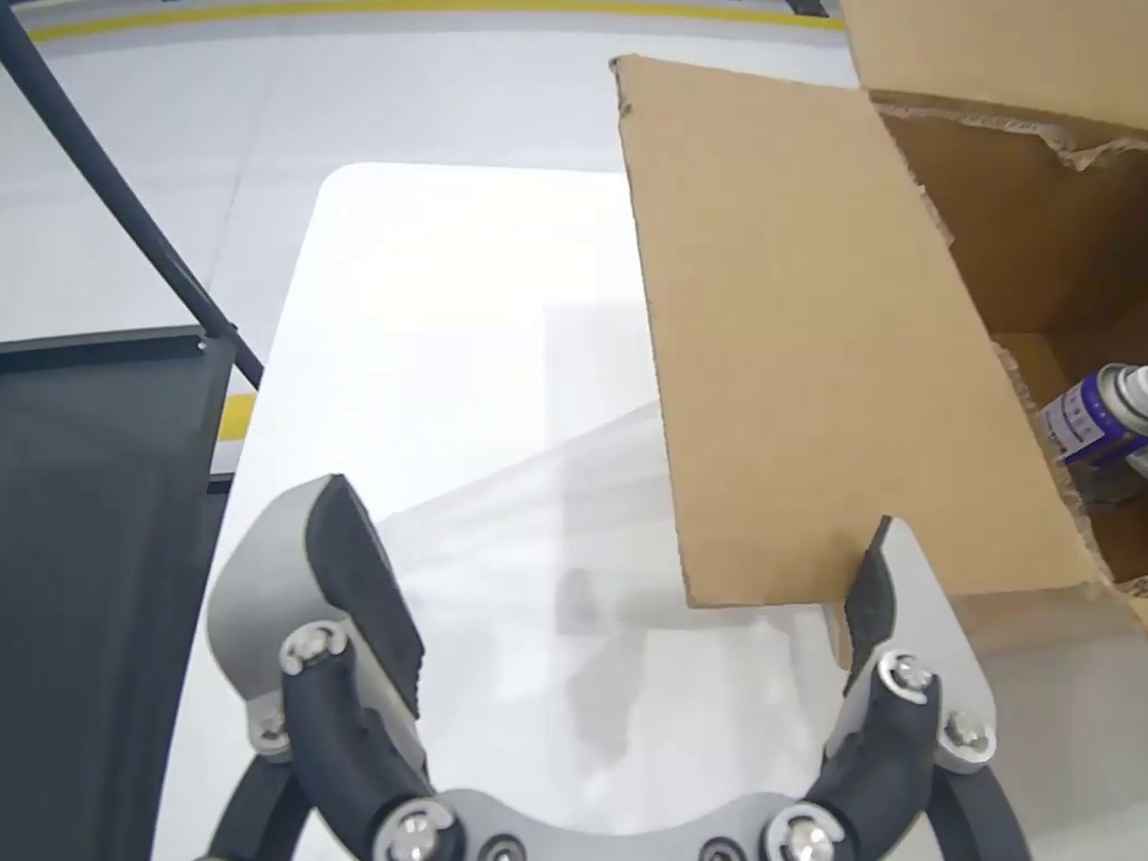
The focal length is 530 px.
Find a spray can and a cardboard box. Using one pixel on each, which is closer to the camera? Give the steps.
Spray can: at (1119, 407), depth ≈ 24.9 cm
Cardboard box: at (1051, 185), depth ≈ 28.1 cm
Compare the depths: 24.9 < 28.1
Closer: spray can
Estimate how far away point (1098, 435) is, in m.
0.261
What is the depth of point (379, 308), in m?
0.360
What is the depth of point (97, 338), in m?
0.548
